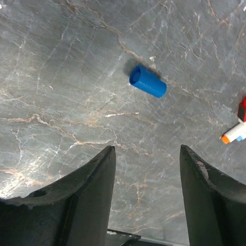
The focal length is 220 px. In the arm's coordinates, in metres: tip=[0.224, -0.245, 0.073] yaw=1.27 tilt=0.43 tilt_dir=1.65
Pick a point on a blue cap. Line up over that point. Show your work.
Blue cap: pixel (148, 82)
Going straight down, the gripper lands at: (117, 99)
Error right in the image ≈ 0.023 m
Error up in the image ≈ 0.019 m
Image right, in the arm's axes = (cos(yaw), sin(yaw)) = (cos(1.27), sin(1.27)) = (0.296, 0.955)
Image up, in the arm's axes = (-sin(yaw), cos(yaw)) = (-0.955, 0.296)
Move = error right · image right + error up · image up = 0.023 · (0.296, 0.955) + 0.019 · (-0.955, 0.296) = (-0.011, 0.028) m
Target = tip + move = (0.224, -0.245) + (-0.011, 0.028) = (0.213, -0.217) m
Length of the move = √((-0.011)² + 0.028²) = 0.030 m
Lined up before the move (within 0.02 m)? 0.030 ≥ 0.02, so no
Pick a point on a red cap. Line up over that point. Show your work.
Red cap: pixel (245, 108)
Going straight down, the gripper lands at: (117, 99)
Error right in the image ≈ 0.148 m
Error up in the image ≈ -0.047 m
Image right, in the arm's axes = (cos(yaw), sin(yaw)) = (cos(1.27), sin(1.27)) = (0.296, 0.955)
Image up, in the arm's axes = (-sin(yaw), cos(yaw)) = (-0.955, 0.296)
Move = error right · image right + error up · image up = 0.148 · (0.296, 0.955) + (-0.047) · (-0.955, 0.296) = (0.089, 0.127) m
Target = tip + move = (0.224, -0.245) + (0.089, 0.127) = (0.313, -0.118) m
Length of the move = √(0.089² + 0.127²) = 0.155 m
Lined up before the move (within 0.02 m)? 0.155 ≥ 0.02, so no
